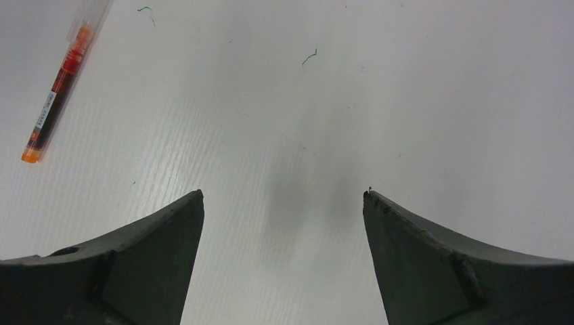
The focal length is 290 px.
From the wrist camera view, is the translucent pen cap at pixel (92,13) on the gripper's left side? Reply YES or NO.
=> YES
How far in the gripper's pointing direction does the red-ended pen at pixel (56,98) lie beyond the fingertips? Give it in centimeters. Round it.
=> 10cm
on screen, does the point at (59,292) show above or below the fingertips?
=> below
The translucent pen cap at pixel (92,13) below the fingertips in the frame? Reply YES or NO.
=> NO
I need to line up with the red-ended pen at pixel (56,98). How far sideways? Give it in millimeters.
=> 174mm left
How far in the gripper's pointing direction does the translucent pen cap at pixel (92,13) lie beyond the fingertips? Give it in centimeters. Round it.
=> 15cm
